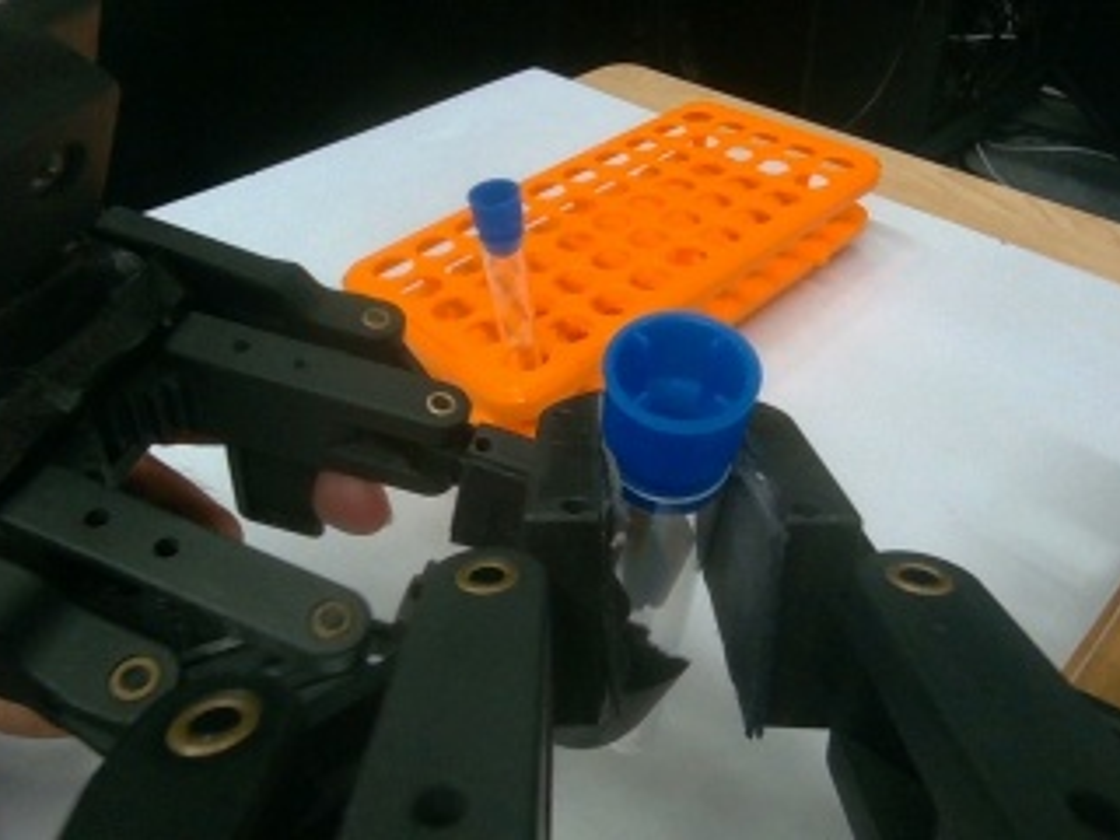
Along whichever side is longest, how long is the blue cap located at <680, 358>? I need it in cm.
1.9 cm
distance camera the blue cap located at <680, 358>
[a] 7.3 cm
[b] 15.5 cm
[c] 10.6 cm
[a]
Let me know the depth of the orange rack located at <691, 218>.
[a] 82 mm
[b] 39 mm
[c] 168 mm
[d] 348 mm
[d]
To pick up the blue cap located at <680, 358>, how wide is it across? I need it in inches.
0.5 in
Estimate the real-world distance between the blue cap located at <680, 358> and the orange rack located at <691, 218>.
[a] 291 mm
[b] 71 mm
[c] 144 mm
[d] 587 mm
[a]
